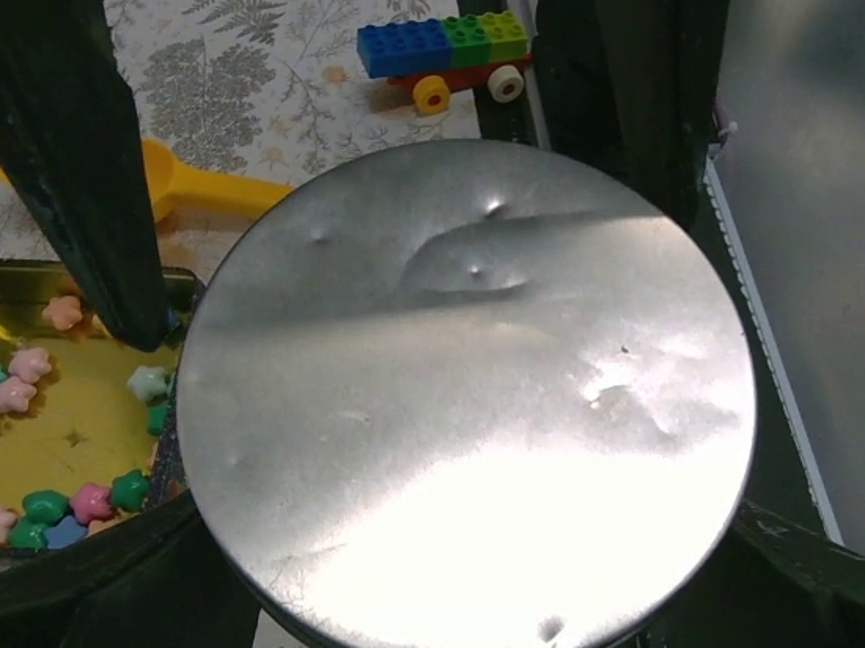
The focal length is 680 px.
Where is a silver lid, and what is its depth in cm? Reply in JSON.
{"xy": [466, 417], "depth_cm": 9.2}
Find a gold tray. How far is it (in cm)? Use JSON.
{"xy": [63, 447], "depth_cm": 40.8}
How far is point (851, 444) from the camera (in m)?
0.422
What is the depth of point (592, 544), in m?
0.086
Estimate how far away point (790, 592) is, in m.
0.083
